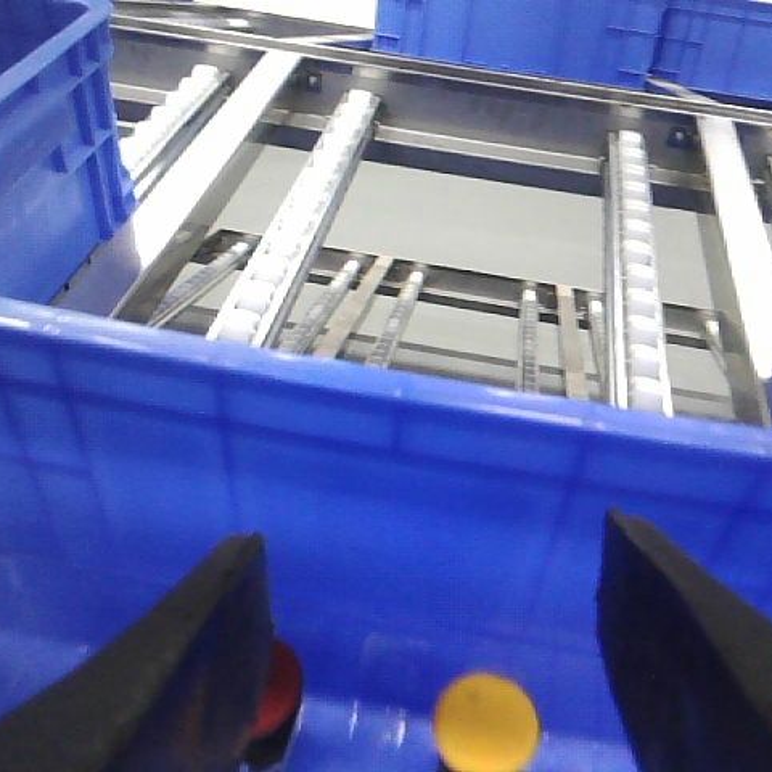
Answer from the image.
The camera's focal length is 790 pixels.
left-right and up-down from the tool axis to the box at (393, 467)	Left 0.012 m, down 0.074 m
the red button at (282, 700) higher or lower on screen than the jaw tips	Lower
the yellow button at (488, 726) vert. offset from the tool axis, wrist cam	Down 0.148 m
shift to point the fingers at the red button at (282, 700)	Left 0.052 m, down 0.141 m
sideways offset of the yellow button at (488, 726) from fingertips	Right 0.022 m
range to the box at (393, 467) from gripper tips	0.193 m
